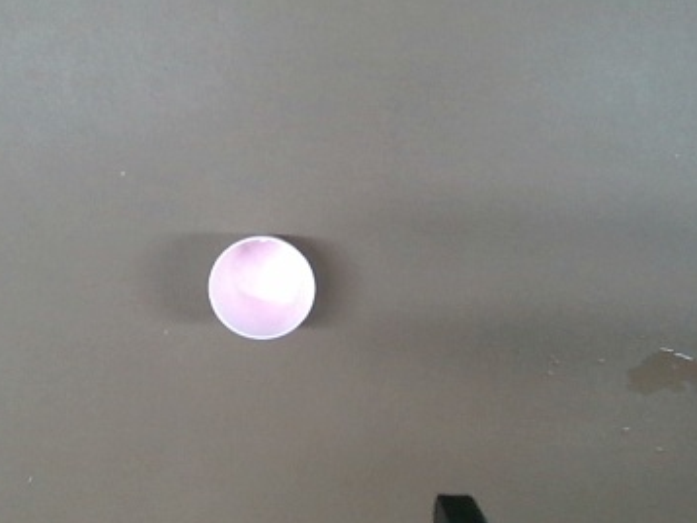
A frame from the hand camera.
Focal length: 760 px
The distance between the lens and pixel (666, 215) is 652 millimeters.
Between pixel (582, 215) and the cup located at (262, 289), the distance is 270 millimeters.
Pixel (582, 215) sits 646 millimeters from the camera.
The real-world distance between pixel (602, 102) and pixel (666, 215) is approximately 109 millimeters.
